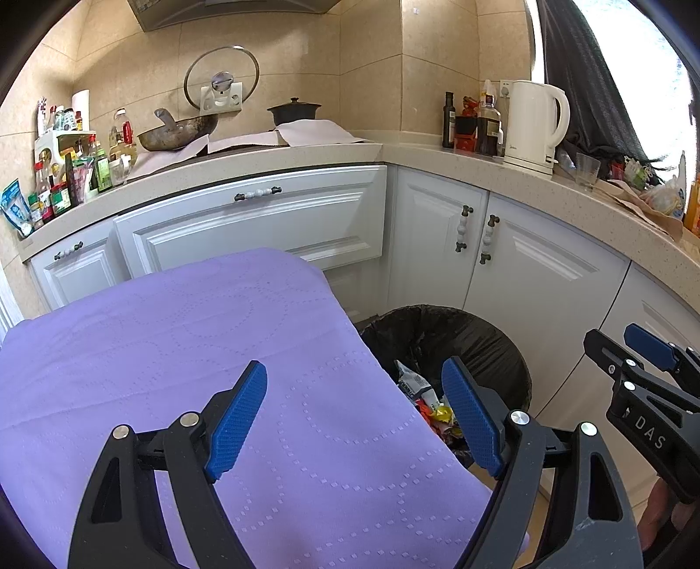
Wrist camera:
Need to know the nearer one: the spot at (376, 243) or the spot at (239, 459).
spot at (239, 459)

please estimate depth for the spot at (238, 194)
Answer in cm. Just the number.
58

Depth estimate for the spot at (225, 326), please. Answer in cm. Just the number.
30

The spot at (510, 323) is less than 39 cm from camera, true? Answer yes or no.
No

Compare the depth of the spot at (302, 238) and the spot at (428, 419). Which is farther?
spot at (302, 238)

